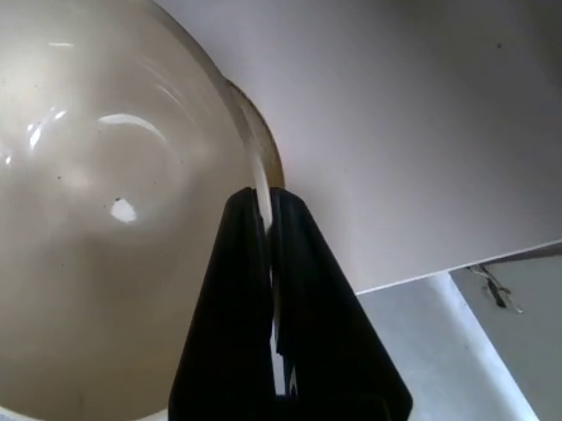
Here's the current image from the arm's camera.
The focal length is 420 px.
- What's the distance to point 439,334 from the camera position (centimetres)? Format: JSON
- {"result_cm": 55.2}
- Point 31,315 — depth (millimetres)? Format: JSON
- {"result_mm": 154}
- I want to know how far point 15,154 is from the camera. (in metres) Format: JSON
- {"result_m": 0.160}
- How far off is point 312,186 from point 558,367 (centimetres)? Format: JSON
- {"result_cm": 22.4}
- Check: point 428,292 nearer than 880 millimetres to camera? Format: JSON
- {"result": true}
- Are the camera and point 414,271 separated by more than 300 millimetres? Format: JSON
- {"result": false}
